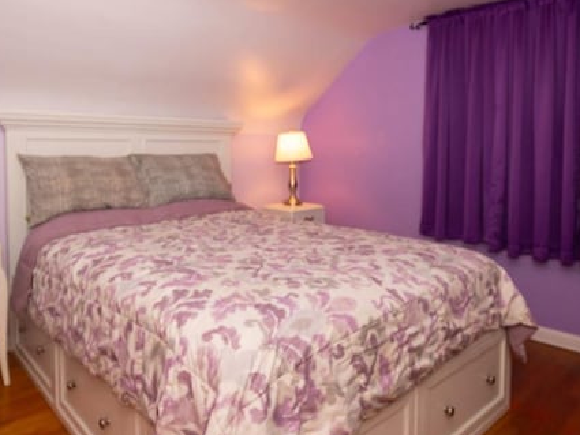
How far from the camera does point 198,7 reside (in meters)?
2.76

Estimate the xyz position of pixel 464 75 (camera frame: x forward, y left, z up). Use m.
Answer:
(3.23, -1.19, 0.97)

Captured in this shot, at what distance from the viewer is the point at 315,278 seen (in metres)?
1.58

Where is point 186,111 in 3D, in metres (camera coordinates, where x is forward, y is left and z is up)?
(3.54, 0.78, 0.80)

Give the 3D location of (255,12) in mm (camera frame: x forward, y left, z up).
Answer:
(2984, 218, 1302)

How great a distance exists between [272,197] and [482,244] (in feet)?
6.04

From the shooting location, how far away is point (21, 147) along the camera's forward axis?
2.73m

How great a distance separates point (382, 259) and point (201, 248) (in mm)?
759

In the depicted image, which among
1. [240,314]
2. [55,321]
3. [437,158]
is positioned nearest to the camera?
[240,314]

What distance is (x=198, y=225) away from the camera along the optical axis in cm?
265

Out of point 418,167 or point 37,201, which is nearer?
point 37,201

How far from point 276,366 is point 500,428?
1407 mm

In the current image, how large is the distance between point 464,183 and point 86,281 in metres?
2.53

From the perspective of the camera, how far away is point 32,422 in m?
2.11

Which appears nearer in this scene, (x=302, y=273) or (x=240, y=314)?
(x=240, y=314)

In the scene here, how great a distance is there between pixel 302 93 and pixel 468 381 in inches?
110

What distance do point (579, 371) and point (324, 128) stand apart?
2613mm

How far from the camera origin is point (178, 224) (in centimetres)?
268

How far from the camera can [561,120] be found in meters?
2.81

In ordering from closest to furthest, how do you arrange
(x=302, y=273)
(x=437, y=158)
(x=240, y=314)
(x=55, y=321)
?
1. (x=240, y=314)
2. (x=302, y=273)
3. (x=55, y=321)
4. (x=437, y=158)

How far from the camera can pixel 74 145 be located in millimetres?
2935

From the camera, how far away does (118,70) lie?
293 cm

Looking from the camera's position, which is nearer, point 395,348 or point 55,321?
point 395,348
